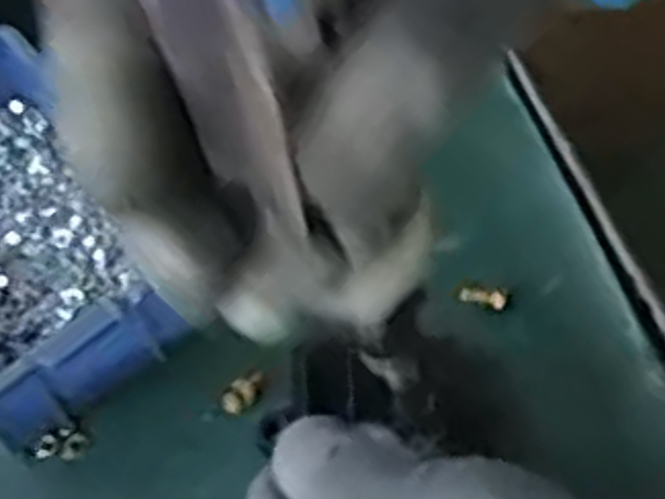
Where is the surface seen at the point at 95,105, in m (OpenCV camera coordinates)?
(-0.041, -0.025, 0.206)

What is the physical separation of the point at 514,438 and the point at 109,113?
0.750 feet

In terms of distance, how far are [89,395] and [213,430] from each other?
0.154ft

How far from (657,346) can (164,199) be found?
263mm

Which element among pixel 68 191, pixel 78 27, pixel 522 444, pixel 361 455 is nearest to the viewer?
pixel 78 27

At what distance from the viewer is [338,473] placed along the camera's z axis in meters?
0.310

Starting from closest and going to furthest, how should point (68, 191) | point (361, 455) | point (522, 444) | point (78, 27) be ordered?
point (78, 27) < point (361, 455) < point (522, 444) < point (68, 191)

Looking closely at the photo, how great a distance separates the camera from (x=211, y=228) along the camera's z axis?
21.9 centimetres

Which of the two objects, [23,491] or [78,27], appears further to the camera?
[23,491]

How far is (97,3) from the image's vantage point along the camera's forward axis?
213 millimetres

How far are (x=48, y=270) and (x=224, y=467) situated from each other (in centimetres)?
10.4

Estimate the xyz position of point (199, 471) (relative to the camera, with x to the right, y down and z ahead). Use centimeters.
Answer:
(-4.7, 7.8, 41.5)

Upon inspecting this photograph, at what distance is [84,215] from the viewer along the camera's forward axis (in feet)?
1.494

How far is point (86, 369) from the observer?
1.325ft

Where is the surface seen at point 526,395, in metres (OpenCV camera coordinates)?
(0.066, 0.050, 0.408)

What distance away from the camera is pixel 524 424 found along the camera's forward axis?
0.399m

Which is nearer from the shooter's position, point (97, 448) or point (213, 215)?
point (213, 215)

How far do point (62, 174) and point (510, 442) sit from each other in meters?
0.206

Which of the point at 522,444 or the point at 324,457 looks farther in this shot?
the point at 522,444

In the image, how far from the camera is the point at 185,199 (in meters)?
0.216

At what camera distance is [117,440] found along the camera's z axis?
42.5cm

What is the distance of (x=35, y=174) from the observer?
18.56 inches

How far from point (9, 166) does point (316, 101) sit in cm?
29.0
